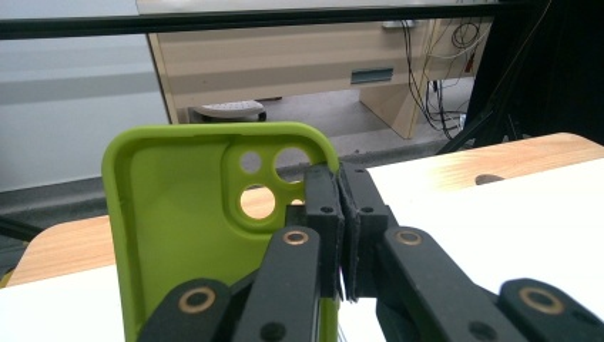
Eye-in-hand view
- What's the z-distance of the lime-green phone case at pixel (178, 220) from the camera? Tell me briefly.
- About 10.7 centimetres from the camera.
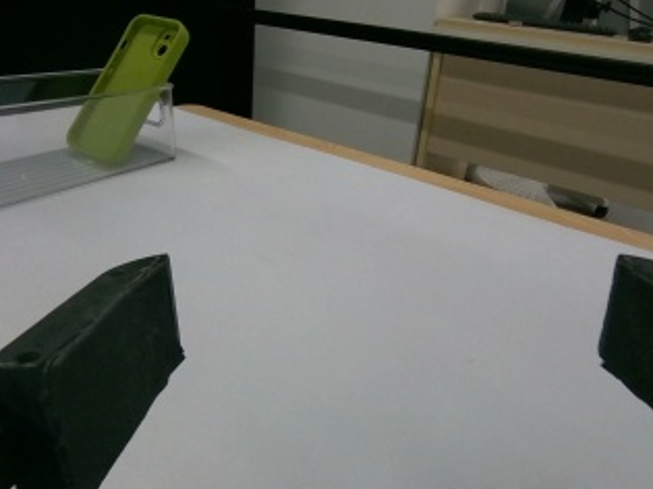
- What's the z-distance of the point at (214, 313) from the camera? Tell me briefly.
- About 25.8 centimetres from the camera.
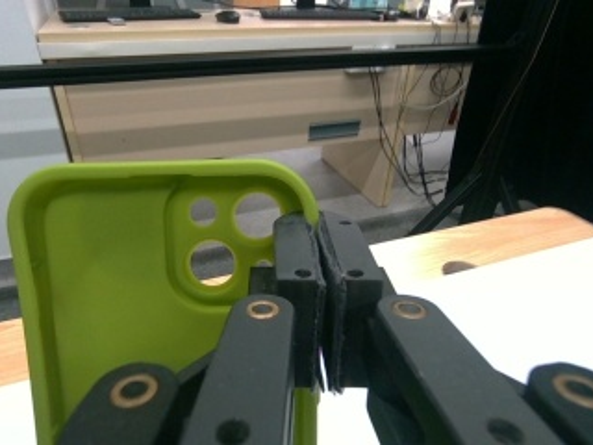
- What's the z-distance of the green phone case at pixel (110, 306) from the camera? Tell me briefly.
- About 10.7 centimetres from the camera.
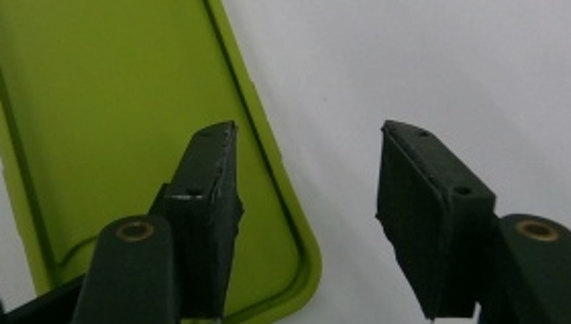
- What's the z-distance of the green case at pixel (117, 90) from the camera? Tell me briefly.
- About 13.8 centimetres from the camera.
